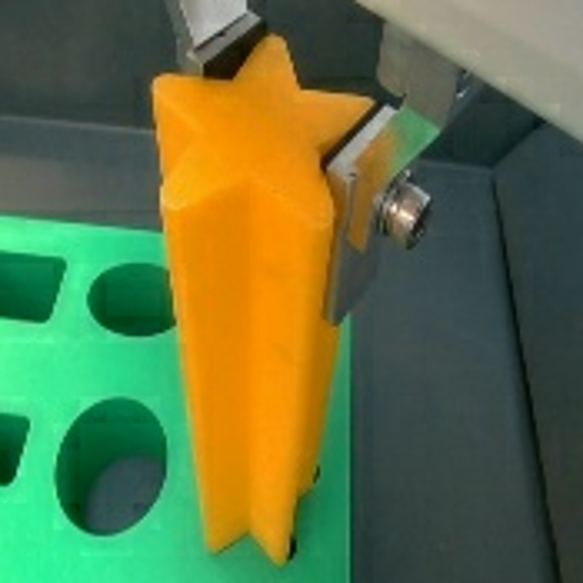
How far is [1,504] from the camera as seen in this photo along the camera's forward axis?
0.222m

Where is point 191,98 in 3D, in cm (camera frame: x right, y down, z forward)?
(-2.4, -3.5, 12.6)

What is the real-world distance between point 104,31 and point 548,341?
34.1 centimetres

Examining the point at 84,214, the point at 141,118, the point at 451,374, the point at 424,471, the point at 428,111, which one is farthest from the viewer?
the point at 141,118

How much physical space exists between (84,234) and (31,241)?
0.030 metres

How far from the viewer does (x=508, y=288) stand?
36.8cm

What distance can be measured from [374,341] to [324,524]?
0.420ft

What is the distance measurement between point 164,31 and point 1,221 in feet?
0.526

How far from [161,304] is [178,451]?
9.1cm

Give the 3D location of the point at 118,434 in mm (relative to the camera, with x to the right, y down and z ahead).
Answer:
(-93, 58, 271)

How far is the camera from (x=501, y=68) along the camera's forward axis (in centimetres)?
7.5

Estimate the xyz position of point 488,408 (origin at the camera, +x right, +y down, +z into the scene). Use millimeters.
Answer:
(120, 54, 322)

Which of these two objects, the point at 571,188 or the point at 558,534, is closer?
the point at 558,534

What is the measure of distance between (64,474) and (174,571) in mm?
71

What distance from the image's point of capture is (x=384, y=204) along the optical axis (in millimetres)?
113

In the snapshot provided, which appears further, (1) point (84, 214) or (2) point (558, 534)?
(1) point (84, 214)

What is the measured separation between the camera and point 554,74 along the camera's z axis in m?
0.072

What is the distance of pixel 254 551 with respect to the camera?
0.725 feet

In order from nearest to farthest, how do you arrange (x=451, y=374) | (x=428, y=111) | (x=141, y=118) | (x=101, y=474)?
(x=428, y=111) → (x=101, y=474) → (x=451, y=374) → (x=141, y=118)

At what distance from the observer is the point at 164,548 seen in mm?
219

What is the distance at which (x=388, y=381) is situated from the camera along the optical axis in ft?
1.068

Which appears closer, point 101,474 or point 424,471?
point 101,474

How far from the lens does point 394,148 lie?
111 millimetres
